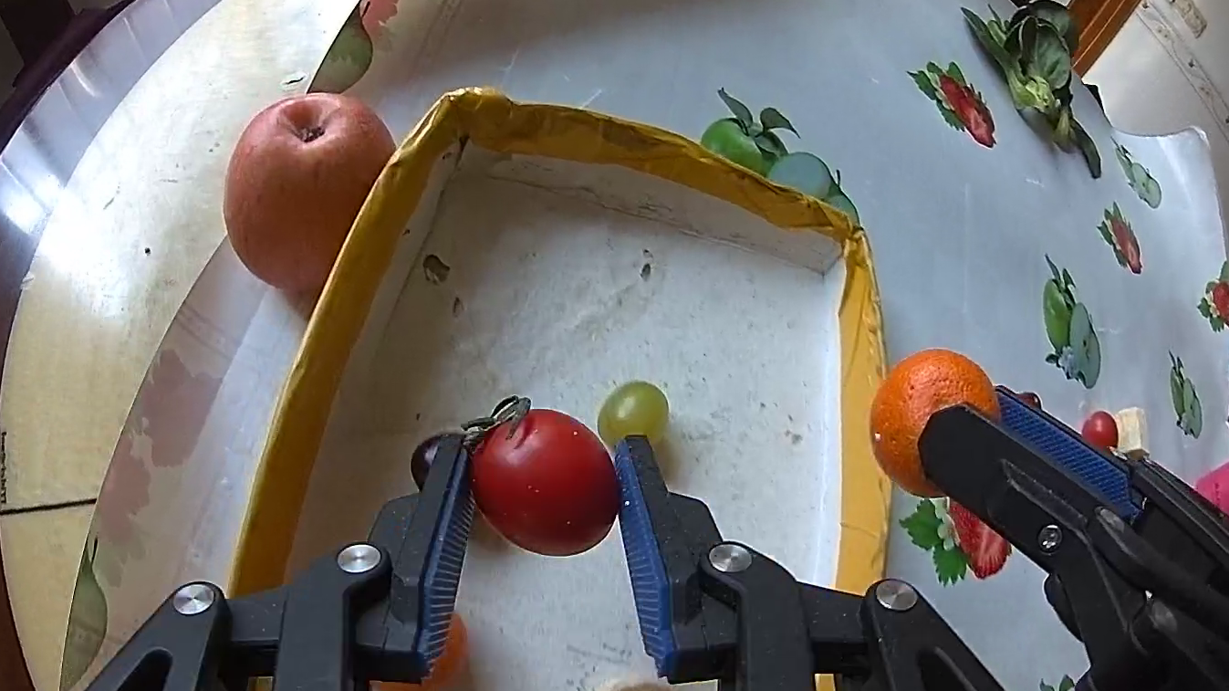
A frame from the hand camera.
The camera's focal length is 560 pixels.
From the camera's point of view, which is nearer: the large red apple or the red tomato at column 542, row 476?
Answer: The red tomato
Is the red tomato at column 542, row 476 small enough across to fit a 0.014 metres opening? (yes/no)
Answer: No
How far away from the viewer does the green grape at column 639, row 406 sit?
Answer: ~0.184 metres
